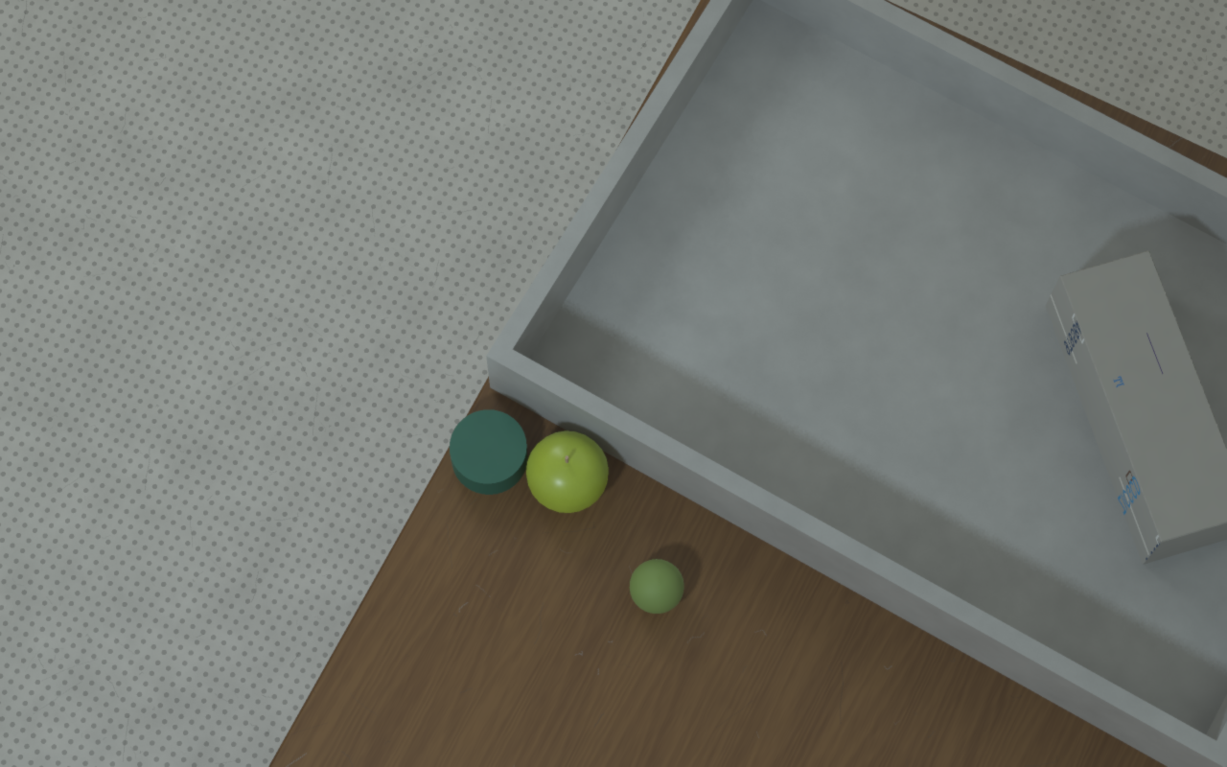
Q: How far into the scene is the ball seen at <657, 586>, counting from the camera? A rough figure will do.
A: approximately 186 centimeters
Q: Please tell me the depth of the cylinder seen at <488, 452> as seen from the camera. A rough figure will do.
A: approximately 190 centimeters
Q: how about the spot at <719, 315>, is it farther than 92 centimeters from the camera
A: yes
